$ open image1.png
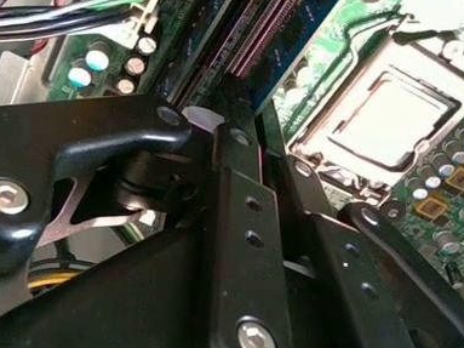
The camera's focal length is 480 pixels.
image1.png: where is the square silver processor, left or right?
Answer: right
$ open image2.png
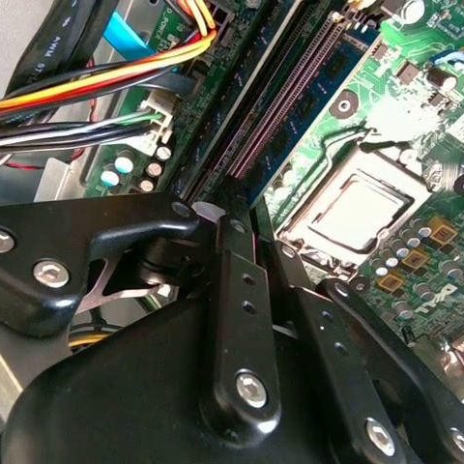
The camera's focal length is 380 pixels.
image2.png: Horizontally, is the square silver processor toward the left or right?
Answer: right
